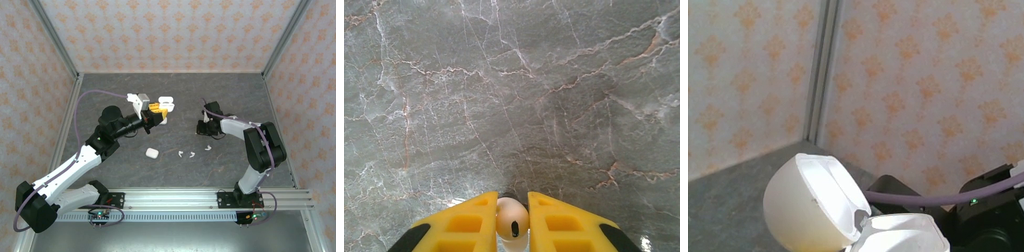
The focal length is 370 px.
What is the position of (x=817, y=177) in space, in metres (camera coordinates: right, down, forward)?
(-0.008, 0.010, 0.073)

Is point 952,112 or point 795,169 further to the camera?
point 952,112

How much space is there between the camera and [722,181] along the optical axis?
27.47 inches

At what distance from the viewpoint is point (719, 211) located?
2.034ft

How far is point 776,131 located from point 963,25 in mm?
475

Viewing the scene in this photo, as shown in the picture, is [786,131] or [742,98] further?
[786,131]

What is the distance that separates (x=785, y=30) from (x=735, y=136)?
0.240 m

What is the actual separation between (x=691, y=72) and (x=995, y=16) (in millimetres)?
539

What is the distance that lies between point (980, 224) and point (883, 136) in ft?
1.890

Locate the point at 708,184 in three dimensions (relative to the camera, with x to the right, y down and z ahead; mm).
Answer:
(-264, 108, 684)

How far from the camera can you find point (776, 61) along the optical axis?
0.793 m

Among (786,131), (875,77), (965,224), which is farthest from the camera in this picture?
(786,131)

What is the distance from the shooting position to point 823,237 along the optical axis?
0.068m

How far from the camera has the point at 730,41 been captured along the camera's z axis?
687 mm

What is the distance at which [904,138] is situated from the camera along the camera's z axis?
2.693ft

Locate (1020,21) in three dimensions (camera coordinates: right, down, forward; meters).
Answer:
(0.292, -0.186, 0.633)

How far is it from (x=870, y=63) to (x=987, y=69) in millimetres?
266

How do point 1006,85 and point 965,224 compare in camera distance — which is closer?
point 965,224

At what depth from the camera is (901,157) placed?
0.836 meters

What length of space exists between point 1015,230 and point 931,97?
509mm

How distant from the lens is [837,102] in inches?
35.72

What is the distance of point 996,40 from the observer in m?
0.662

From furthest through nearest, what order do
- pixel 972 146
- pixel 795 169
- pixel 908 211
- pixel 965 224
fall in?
pixel 972 146 > pixel 908 211 > pixel 965 224 > pixel 795 169
